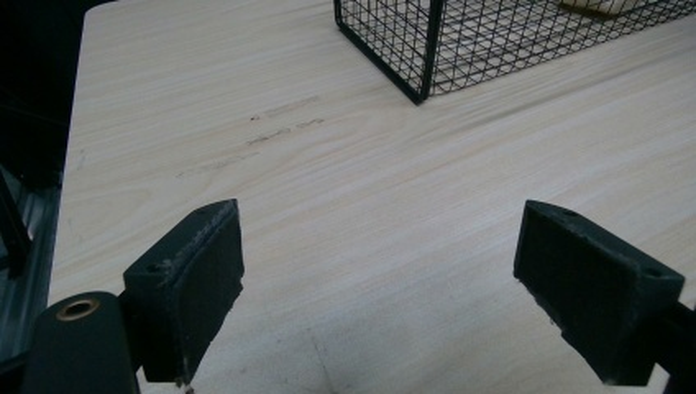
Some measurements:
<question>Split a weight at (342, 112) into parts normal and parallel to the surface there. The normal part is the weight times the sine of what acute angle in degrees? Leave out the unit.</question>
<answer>90</answer>
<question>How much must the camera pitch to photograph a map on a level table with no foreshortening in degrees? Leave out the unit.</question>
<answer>40</answer>
